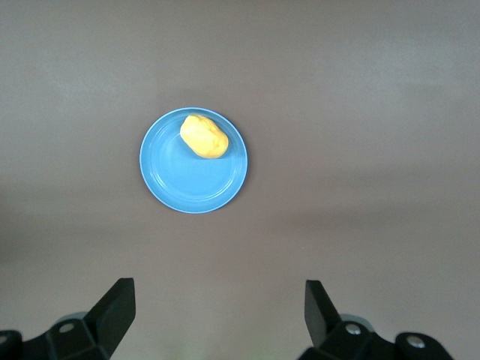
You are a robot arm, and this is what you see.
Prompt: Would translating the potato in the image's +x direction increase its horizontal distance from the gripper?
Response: No.

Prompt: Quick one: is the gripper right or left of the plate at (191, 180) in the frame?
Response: Right.

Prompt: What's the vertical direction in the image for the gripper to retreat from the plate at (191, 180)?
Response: Down.

